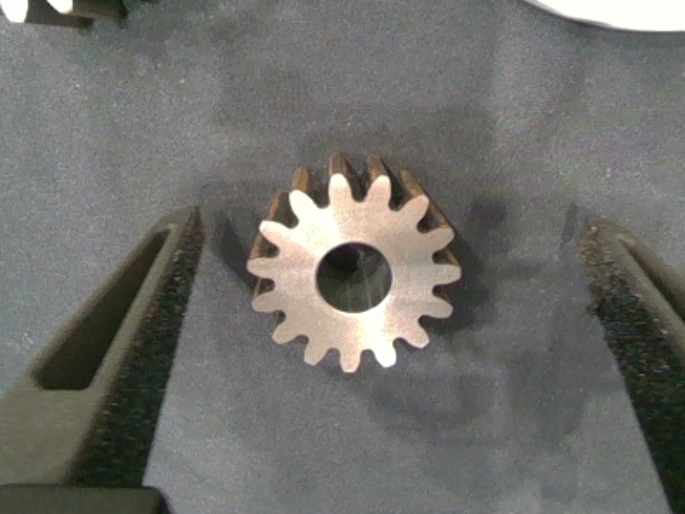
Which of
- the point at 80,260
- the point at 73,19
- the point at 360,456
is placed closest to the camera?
the point at 73,19

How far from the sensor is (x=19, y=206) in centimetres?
12.8

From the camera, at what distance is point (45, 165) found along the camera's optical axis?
4.93 inches

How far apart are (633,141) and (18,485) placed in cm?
13.3

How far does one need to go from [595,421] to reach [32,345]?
0.492 ft

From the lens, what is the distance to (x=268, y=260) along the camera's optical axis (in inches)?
4.24

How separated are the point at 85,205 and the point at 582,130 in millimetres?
115

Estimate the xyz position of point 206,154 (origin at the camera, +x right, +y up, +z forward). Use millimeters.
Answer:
(-30, 23, 126)

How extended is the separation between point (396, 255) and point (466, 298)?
0.039 meters

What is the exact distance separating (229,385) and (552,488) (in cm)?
9.7

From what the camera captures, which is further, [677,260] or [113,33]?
[677,260]

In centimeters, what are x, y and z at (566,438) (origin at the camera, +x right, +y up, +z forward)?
(6.2, -5.0, 15.6)

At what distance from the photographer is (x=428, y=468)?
0.158 m

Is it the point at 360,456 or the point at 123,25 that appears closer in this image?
the point at 123,25

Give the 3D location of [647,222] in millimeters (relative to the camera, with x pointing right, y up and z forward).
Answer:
(74, 8, 135)

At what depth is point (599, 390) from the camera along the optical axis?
15.1cm

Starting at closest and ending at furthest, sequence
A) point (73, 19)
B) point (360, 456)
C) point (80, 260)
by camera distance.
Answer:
point (73, 19), point (80, 260), point (360, 456)

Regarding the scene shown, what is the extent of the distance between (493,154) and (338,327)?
5.3 cm

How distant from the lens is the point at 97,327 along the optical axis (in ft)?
0.288

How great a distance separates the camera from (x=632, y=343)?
0.101m

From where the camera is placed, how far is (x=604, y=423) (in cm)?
15.5

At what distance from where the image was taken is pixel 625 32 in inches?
4.70

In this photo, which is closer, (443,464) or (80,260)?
(80,260)
